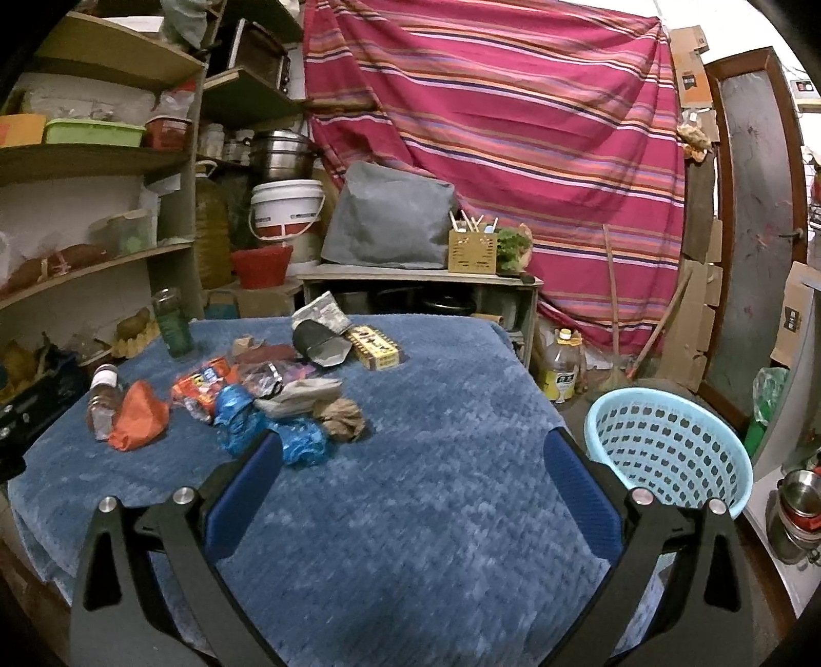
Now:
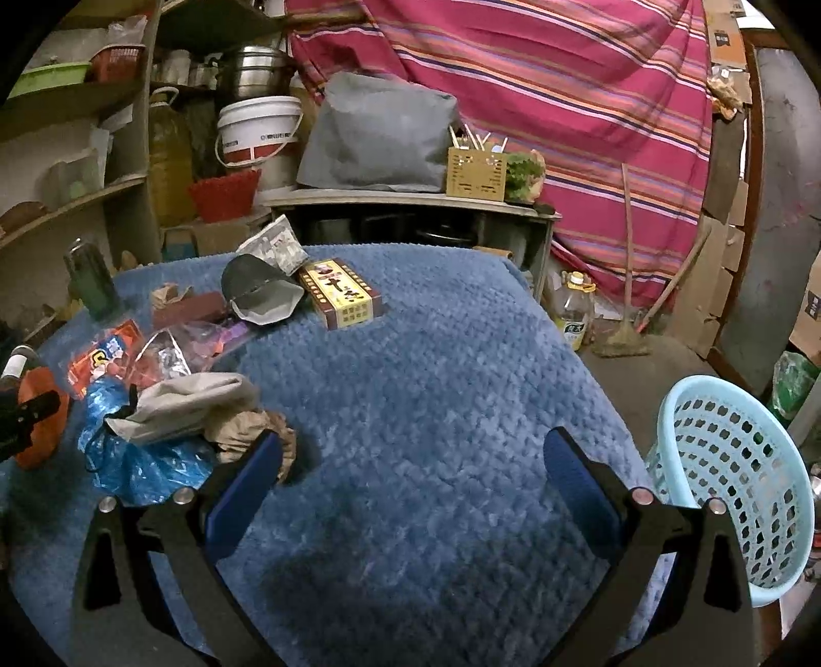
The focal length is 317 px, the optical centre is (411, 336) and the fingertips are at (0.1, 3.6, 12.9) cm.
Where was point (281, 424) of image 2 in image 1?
[358, 409]
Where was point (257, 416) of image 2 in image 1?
[345, 402]
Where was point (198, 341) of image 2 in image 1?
[289, 372]
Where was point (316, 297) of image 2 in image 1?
[360, 350]
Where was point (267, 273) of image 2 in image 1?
[328, 332]
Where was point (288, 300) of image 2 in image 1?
[340, 351]
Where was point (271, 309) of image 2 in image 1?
[330, 356]
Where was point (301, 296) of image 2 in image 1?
[350, 349]
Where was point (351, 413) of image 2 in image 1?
[391, 412]
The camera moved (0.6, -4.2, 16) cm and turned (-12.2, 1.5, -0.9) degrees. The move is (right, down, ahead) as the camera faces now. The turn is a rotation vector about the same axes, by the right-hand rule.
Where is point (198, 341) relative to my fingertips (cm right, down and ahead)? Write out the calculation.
Match in image 1: (289, 372)
Lens distortion: too large to triangulate
Depth ≈ 22.1 cm
Right of the camera ≈ -17.8 cm
Down from the camera ≈ 0.4 cm
Offset = (right, down, depth) − fingertips = (-17.8, 0.4, 22.1) − (0.1, 3.6, 12.9) = (-17.9, -3.2, 9.2) cm
Between the fingers? no
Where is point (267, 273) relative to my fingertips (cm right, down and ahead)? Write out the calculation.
Match in image 1: (328, 332)
Lens distortion: too large to triangulate
Depth ≈ 27.1 cm
Right of the camera ≈ -13.6 cm
Down from the camera ≈ -6.0 cm
Offset = (right, down, depth) − fingertips = (-13.6, -6.0, 27.1) − (0.1, 3.6, 12.9) = (-13.7, -9.6, 14.2) cm
Between the fingers? no
